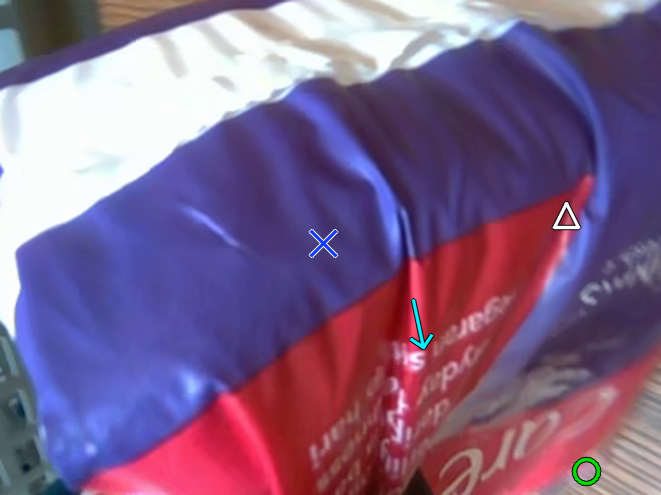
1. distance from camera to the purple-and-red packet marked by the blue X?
It's about 5.5 cm away.
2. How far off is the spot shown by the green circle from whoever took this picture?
It's roughly 16.6 cm from the lens.
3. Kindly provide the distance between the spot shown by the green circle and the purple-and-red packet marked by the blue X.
14.9 cm
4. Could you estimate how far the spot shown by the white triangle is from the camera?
Roughly 6.8 cm.
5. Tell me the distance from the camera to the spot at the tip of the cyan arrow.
Roughly 5.9 cm.
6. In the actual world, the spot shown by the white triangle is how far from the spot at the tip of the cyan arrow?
~2.4 cm
